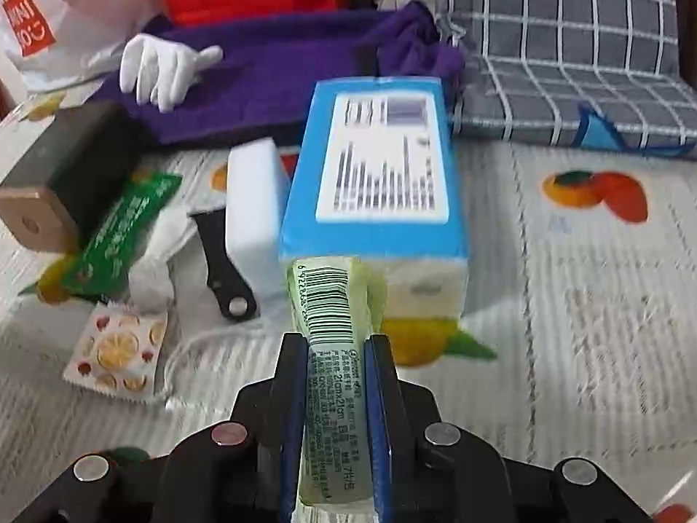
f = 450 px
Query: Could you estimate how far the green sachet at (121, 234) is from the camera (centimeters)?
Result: Approx. 30.6 centimeters
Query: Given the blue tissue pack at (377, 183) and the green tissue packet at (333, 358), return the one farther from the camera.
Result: The blue tissue pack
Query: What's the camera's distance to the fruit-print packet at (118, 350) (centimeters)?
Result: Approx. 23.4 centimeters
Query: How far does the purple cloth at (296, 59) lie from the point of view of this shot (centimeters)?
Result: Approx. 46.0 centimeters
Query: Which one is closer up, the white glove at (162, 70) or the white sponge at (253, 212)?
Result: The white sponge
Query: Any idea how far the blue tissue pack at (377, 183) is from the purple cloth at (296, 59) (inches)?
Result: Approx. 11.5 inches
